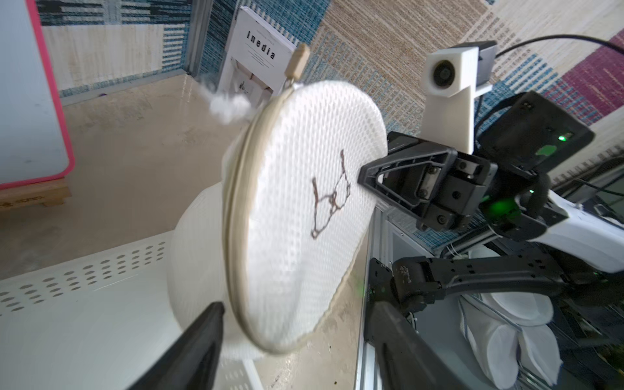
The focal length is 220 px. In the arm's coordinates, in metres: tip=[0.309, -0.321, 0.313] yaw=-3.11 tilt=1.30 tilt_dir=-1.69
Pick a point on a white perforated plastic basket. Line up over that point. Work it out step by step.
White perforated plastic basket: at (89, 325)
Spot straight below the gripper: (273, 332)
Offset right in the picture ≈ -0.136 m
Offset up in the picture ≈ 0.046 m
Picture right, in the arm's axes = (cos(yaw), sin(yaw)) = (cos(-3.11), sin(-3.11)) = (-1.000, -0.032)
Picture up, in the arm's axes = (-sin(yaw), cos(yaw)) = (0.032, -1.000)
Move = offset right · picture right + offset up · picture up = -0.136 · (-1.000, -0.032) + 0.046 · (0.032, -1.000) = (0.137, -0.042) m
Goal = tip + move = (0.309, -0.321) + (0.137, -0.042) = (0.446, -0.363) m
Length of the move = √(0.137² + (-0.042)²) = 0.143 m
Already lined up (within 0.02 m)? 0.143 ≥ 0.02, so no
